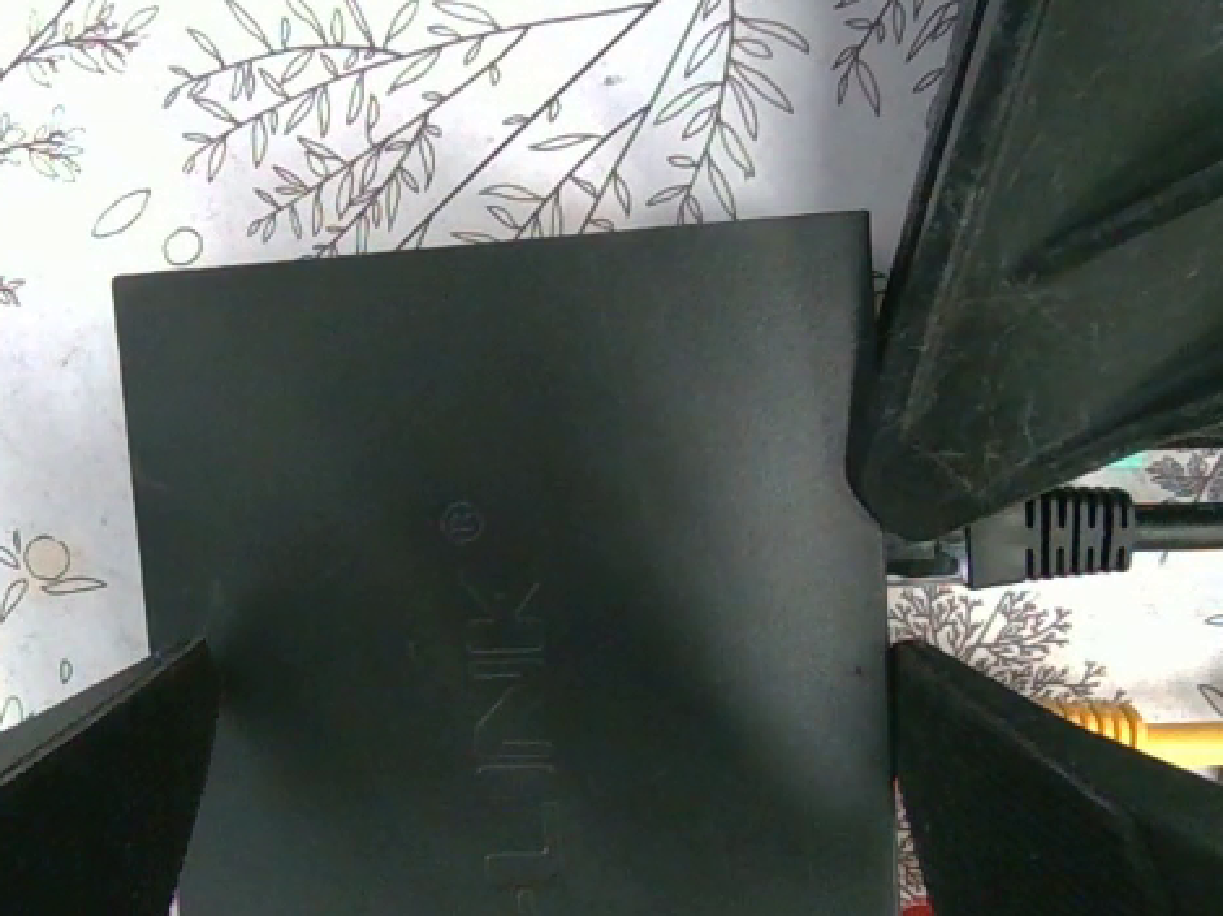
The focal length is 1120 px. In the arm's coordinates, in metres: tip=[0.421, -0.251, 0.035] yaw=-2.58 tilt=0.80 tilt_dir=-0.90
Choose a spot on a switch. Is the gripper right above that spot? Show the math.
Switch: pixel (503, 472)
Spot straight below the gripper: (553, 652)
Error right in the image ≈ -0.006 m
Error up in the image ≈ 0.024 m
Image right, in the arm's axes = (cos(yaw), sin(yaw)) = (cos(-2.58), sin(-2.58)) = (-0.846, -0.533)
Image up, in the arm's axes = (-sin(yaw), cos(yaw)) = (0.533, -0.846)
Move = error right · image right + error up · image up = -0.006 · (-0.846, -0.533) + 0.024 · (0.533, -0.846) = (0.018, -0.017) m
Target = tip + move = (0.421, -0.251) + (0.018, -0.017) = (0.439, -0.268) m
Distance to move = √(0.018² + (-0.017)²) = 0.025 m
Lined up (within 0.02 m)? 0.025 ≥ 0.02, so no
